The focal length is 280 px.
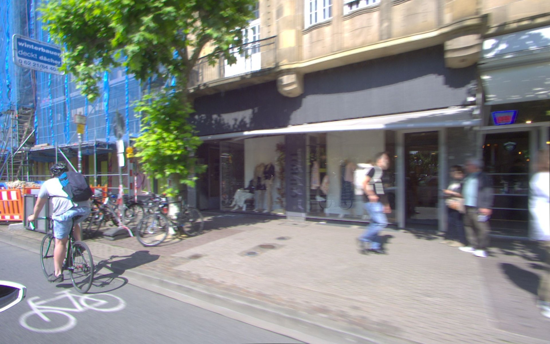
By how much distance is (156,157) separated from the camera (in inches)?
245

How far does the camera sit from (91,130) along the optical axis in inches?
434

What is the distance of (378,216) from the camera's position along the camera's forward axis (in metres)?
4.86

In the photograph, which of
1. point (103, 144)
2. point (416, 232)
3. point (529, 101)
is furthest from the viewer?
point (103, 144)

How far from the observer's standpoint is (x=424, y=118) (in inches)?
231

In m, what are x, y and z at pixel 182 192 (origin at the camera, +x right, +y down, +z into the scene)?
(-2.25, 0.35, 6.81)

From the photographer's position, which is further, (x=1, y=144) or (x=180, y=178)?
(x=1, y=144)

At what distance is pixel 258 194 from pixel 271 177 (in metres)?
1.18

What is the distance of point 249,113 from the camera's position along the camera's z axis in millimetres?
9324

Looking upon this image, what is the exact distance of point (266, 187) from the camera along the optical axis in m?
9.48

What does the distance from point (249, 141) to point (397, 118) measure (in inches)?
215

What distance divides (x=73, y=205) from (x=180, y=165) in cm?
302

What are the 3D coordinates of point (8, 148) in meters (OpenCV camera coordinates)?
(-13.82, -1.41, 14.57)

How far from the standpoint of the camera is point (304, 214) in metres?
8.32

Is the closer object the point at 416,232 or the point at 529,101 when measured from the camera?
the point at 529,101

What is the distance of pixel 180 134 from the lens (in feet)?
22.5

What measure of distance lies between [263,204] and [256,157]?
1662 mm

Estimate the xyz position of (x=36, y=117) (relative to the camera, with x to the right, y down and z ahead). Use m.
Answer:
(-13.19, -3.17, 15.55)

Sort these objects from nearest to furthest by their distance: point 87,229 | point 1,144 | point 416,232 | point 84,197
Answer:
point 84,197, point 87,229, point 416,232, point 1,144

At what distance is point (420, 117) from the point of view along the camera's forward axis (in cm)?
606

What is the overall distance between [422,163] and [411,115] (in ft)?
29.7

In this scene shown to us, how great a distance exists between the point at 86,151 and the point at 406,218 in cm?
1194

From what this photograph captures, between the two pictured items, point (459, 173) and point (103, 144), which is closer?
point (459, 173)
